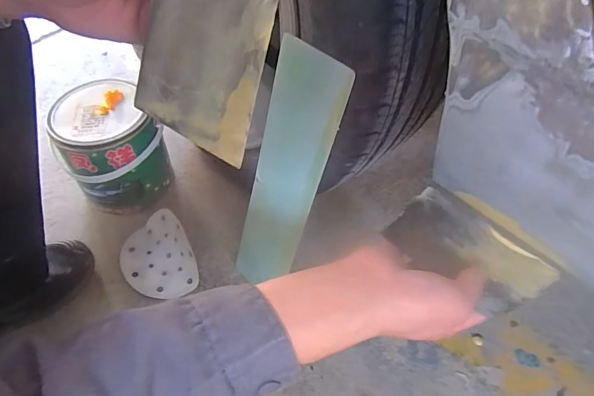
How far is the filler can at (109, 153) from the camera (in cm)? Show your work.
Opposite edges: (71, 89), (149, 207)
Physical size: about 23.0 cm
Apparent size = sqrt((149 - 71)^2 + (207 - 89)^2) = 141 px
Focal length: about 410 px
Distance = focal length * physical size / apparent size = 410 * 23.0 / 141 = 66.9 cm
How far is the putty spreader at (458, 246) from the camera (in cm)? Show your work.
Opposite edges: (407, 207), (532, 299)
Physical size: about 13.4 cm
Apparent size = sqrt((532 - 407)^2 + (299 - 207)^2) = 155 px
Distance = focal length * physical size / apparent size = 410 * 13.4 / 155 = 35.4 cm
